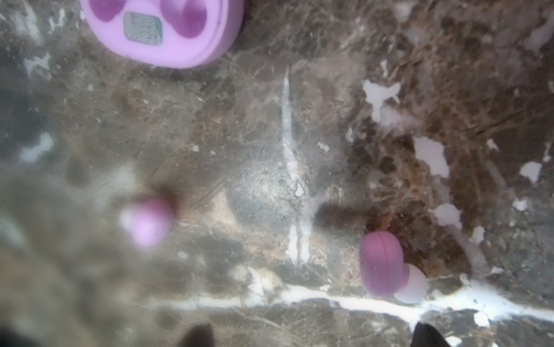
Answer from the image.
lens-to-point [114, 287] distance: 19.5 cm.
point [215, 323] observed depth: 17.0 cm.
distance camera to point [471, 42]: 8.7 cm.
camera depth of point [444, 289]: 11.4 cm.
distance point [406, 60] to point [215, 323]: 14.4 cm.
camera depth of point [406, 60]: 9.5 cm.
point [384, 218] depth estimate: 11.5 cm.
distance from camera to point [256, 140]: 12.7 cm.
